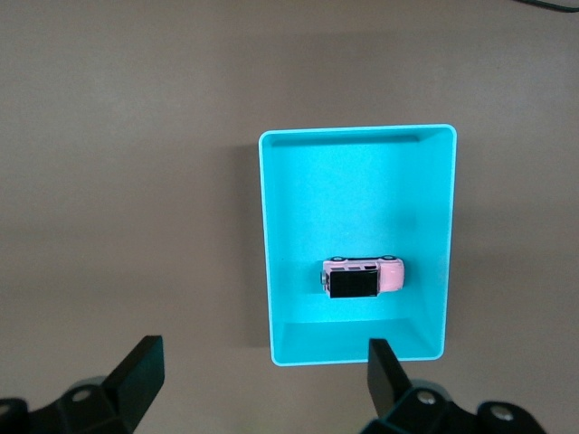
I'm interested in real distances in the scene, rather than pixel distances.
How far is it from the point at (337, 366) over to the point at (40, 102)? Roughly 0.622 metres.
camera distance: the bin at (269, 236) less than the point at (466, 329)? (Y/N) Y
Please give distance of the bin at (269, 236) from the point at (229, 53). That's roughly 0.266 metres.
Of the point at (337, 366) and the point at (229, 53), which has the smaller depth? It's the point at (229, 53).
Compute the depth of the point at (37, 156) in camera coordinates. Looks like 0.525 metres.
